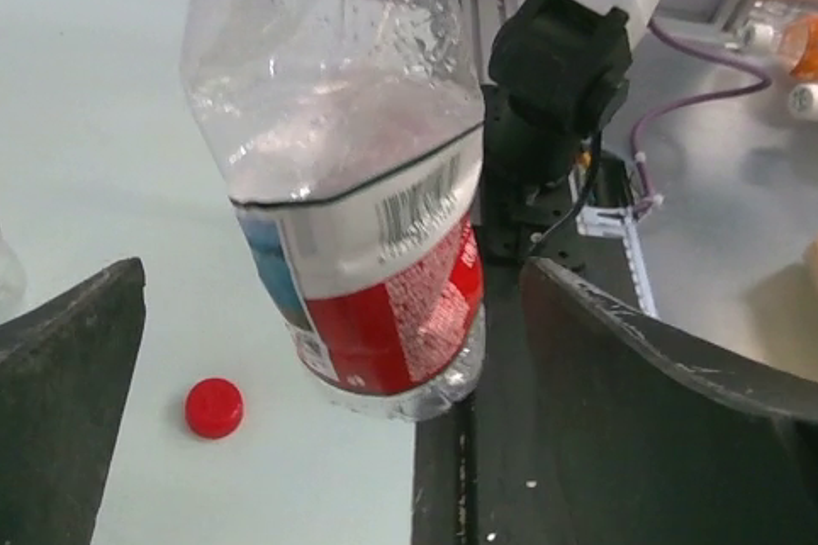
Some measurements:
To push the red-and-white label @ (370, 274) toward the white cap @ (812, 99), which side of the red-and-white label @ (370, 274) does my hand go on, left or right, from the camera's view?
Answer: Left
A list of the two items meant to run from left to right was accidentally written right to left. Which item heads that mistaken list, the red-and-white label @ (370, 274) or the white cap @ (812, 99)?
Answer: The white cap
